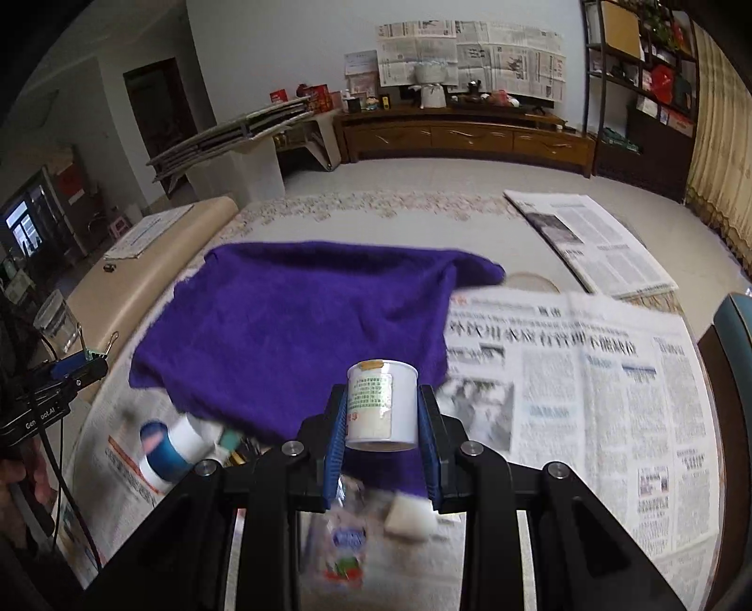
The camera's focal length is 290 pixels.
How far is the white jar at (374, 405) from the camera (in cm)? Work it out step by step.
True size ≈ 2.5 cm
Edges: (347, 405), (417, 405)
Size in pixels = 417 - 347 = 70 px
Distance from the camera = focal length · true size / size in pixels = 290 · 2.5 / 70 = 10.4 cm
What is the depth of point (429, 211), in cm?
41.8
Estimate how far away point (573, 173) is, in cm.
150.3
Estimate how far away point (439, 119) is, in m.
1.575
